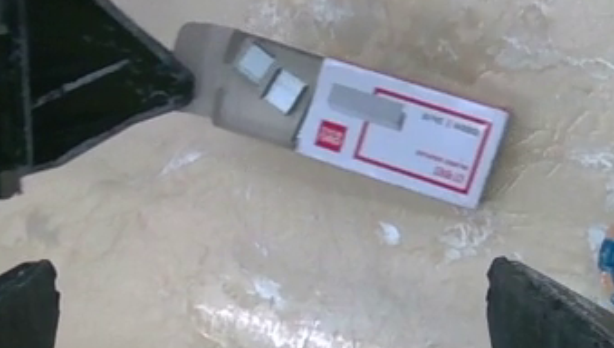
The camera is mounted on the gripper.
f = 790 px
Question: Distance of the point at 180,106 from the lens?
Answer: roughly 291 millimeters

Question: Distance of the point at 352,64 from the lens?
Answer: roughly 285 millimeters

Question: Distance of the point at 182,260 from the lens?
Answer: roughly 352 millimeters

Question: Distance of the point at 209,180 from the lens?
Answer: roughly 345 millimeters

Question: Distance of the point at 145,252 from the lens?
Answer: roughly 361 millimeters

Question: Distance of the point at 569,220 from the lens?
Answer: roughly 281 millimeters

